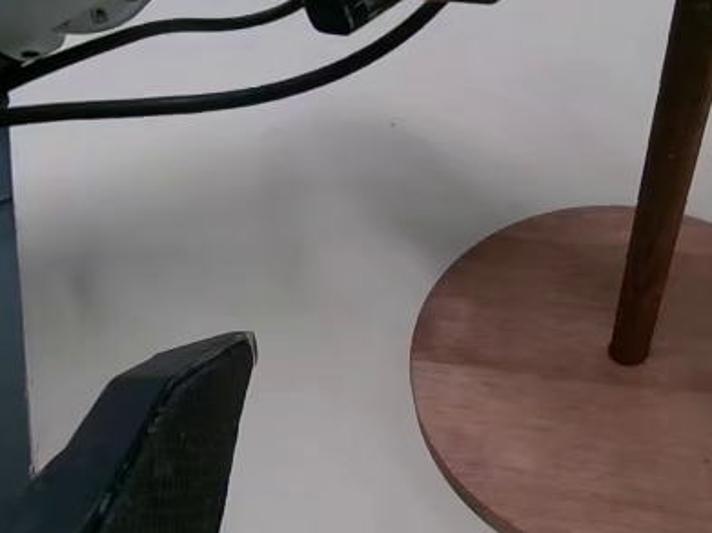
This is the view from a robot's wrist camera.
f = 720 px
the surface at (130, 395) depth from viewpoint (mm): 77
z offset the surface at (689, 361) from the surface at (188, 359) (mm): 124
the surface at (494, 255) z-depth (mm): 255
